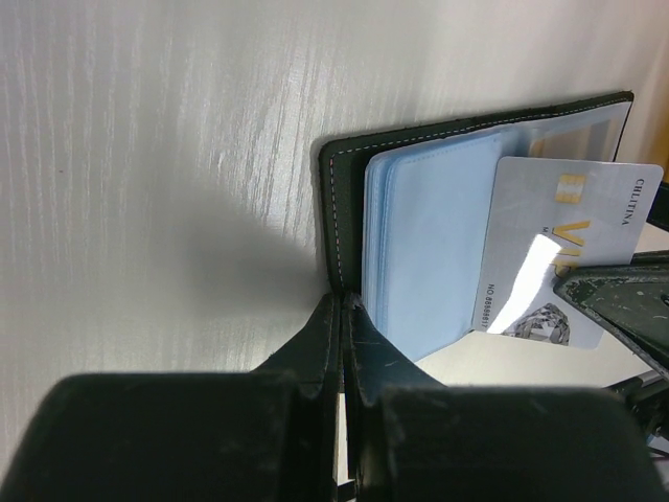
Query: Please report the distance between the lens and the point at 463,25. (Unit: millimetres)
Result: around 128 mm
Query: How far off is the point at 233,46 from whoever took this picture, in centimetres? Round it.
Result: around 10 cm
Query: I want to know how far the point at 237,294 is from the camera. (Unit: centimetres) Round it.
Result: around 13 cm
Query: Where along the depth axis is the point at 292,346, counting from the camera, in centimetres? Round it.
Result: around 9 cm
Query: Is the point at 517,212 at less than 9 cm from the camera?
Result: no
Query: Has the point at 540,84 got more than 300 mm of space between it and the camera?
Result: no
